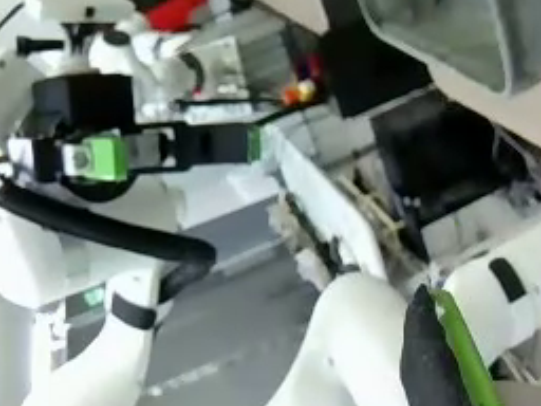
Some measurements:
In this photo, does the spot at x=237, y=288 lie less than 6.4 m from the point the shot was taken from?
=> yes
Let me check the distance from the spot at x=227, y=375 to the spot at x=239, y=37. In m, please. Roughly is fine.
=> roughly 2.5 m
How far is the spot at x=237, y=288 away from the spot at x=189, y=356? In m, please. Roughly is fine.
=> roughly 0.6 m
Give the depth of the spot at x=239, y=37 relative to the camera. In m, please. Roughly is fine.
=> roughly 2.2 m
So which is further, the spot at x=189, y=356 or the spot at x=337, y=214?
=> the spot at x=189, y=356
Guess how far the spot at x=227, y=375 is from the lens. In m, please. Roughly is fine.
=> roughly 4.3 m
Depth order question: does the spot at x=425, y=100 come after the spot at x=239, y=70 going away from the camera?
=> yes
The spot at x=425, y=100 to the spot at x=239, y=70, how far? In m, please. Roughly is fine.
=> roughly 0.9 m
